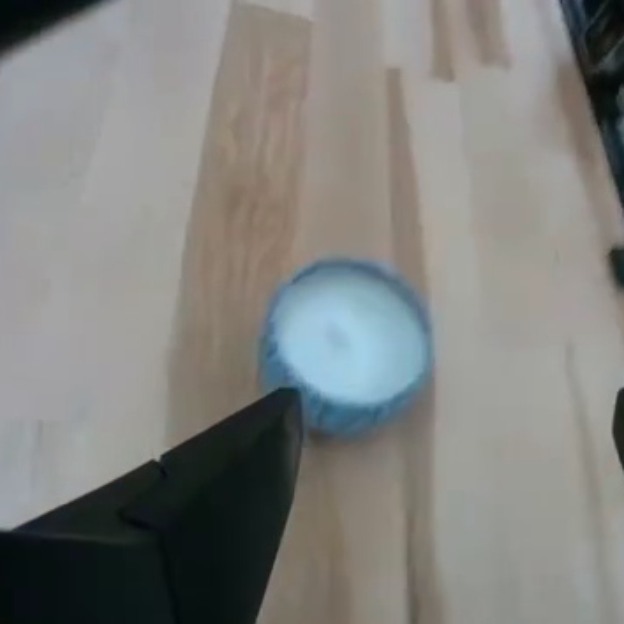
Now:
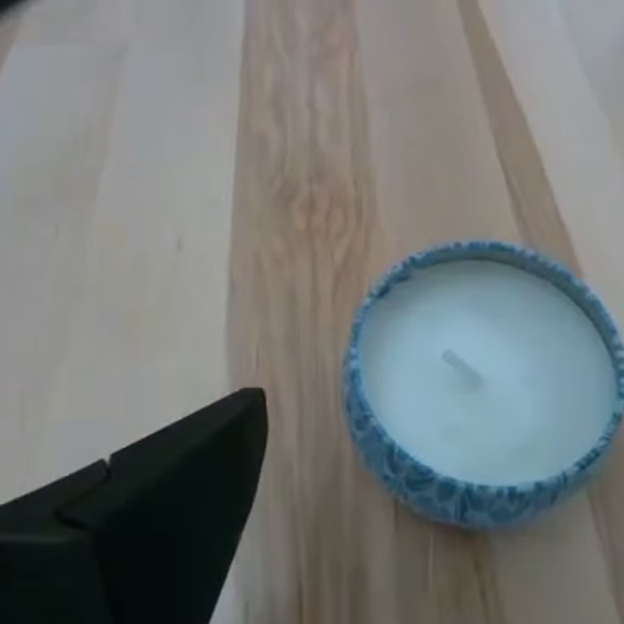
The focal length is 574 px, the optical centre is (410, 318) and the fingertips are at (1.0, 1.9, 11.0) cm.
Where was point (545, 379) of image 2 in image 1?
[384, 356]
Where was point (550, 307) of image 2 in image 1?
[397, 308]
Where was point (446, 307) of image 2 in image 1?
[336, 296]
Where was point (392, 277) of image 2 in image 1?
[304, 271]
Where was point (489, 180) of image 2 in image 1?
[381, 215]
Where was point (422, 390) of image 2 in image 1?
[311, 348]
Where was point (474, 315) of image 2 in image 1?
[352, 304]
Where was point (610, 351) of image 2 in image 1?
[426, 338]
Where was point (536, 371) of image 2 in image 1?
[382, 344]
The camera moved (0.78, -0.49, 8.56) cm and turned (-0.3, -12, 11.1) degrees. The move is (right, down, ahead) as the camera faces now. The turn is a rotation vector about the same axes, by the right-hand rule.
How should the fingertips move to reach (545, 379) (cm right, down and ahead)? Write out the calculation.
Same point in image 1: (384, 356)
Lens distortion: small
Without the rotation = (384, 356) rotated by (0.3, 12, -11.1) degrees = (512, 346)
Shift in x = 512 - 545 = -33 px
Pixels from centre = 512 - 410 = 102 px
Depth = (focal length * move right - pixels from centre * move ahead) / shift = (574 * 0.78 - 102 * 8.56) / (-33) = (447.72 - 873.12) / (-33) = -425.4 / (-33) = 12.9 cm
Right of the camera = (x - centre x) * depth / focal length = (545 - 410) * 12.9 / 574 = 3.0 cm
Down from the camera = (y - centre y) * depth / focal length = (379 - 318) * 12.9 / 574 = 1.4 cm
Offset = (right, down, depth) - fingertips = (3.0, 1.4, 12.9) - (1.0, 1.9, 11.0) = (2.0, -0.5, 1.9) cm
Would closing now pinch that exact spot? no
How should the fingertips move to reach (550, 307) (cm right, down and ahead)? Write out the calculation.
Same point in image 1: (397, 308)
Lens distortion: small
Without the rotation = (397, 308) rotated by (0.3, 12, -11.1) degrees = (516, 296)
Shift in x = 516 - 550 = -34 px
Pixels from centre = 516 - 410 = 106 px
Depth = (focal length * move right - pixels from centre * move ahead) / shift = (574 * 0.78 - 106 * 8.56) / (-34) = (447.72 - 907.36) / (-34) = -459.64 / (-34) = 13.5 cm
Right of the camera = (x - centre x) * depth / focal length = (550 - 410) * 13.5 / 574 = 3.3 cm
Down from the camera = (y - centre y) * depth / focal length = (307 - 318) * 13.5 / 574 = -0.3 cm
Offset = (right, down, depth) - fingertips = (3.3, -0.3, 13.5) - (1.0, 1.9, 11.0) = (2.3, -2.2, 2.5) cm
Would closing now pinch that exact spot? no
